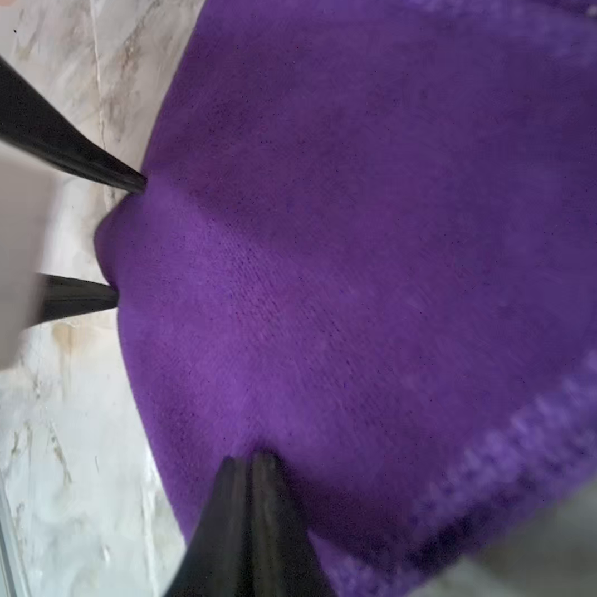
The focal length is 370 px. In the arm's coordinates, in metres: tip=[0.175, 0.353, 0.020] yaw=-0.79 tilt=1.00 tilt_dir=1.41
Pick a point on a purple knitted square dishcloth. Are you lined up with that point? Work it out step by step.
Purple knitted square dishcloth: at (446, 257)
Where the gripper would land if lowered straight down: (253, 473)
Gap right in the picture ≈ 0.051 m
Gap up in the picture ≈ 0.042 m
Picture right, in the arm's axes = (cos(yaw), sin(yaw)) = (cos(-0.79), sin(-0.79)) = (0.704, -0.710)
Picture up, in the arm's axes = (-sin(yaw), cos(yaw)) = (0.710, 0.704)
Move = gap right × picture right + gap up × picture up = 0.051 × (0.704, -0.710) + 0.042 × (0.710, 0.704) = (0.066, -0.007) m
New position = tip + move = (0.175, 0.353) + (0.066, -0.007) = (0.241, 0.346) m
Length of the move = √(0.066² + (-0.007)²) = 0.066 m
Lined up (within 0.02 m)? 0.066 ≥ 0.02, so no
